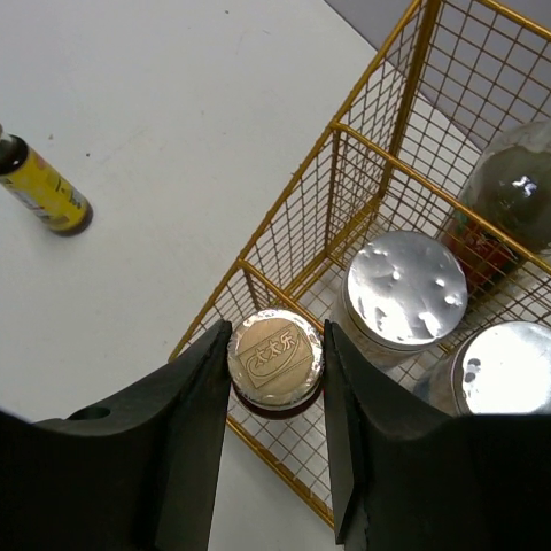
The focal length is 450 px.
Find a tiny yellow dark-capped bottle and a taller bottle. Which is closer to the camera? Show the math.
Tiny yellow dark-capped bottle: at (15, 165), depth ~ 34.1 cm
Taller bottle: at (545, 183), depth ~ 18.9 cm
Depths: 18.9 < 34.1
Closer: taller bottle
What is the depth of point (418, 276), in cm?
21.1
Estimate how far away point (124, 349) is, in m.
0.394
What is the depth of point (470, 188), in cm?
21.8
